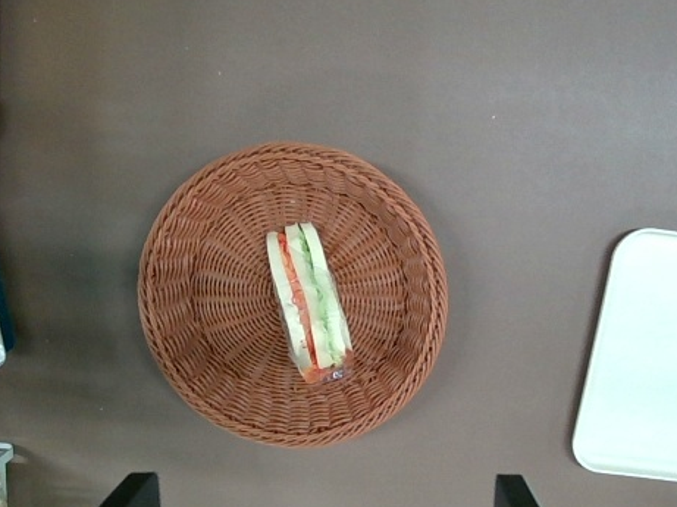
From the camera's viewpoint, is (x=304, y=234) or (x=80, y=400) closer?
(x=304, y=234)

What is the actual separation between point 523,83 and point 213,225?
33.1 centimetres

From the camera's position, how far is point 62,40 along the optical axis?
581 millimetres

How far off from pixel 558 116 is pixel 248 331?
1.224 feet

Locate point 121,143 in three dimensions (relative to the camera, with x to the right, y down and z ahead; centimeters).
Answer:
(-21.4, -10.8, 58.9)

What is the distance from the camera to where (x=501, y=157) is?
1.827 feet

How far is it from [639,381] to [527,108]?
0.305m

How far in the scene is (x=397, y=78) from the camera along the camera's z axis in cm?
55.7

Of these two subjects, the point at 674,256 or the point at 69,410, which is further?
the point at 69,410

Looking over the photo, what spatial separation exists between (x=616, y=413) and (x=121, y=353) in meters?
0.534

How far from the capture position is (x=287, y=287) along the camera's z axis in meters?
0.507

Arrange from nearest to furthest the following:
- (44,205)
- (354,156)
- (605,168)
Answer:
(354,156), (605,168), (44,205)

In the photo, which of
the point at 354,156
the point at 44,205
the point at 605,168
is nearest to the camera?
the point at 354,156

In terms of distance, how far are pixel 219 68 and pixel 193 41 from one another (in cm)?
3.4

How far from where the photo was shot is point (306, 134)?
22.49 inches

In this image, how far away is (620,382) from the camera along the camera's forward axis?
57.1 cm

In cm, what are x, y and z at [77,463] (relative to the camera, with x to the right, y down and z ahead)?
(-29.4, 23.7, 64.1)

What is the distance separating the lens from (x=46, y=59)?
584 mm

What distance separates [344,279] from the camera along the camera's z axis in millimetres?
565

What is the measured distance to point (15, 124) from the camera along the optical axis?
59.5 cm

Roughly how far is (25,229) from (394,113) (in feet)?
1.296

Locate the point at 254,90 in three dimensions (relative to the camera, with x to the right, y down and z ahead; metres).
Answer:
(-0.080, -0.156, 0.571)

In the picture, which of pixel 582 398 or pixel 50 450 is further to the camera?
pixel 50 450
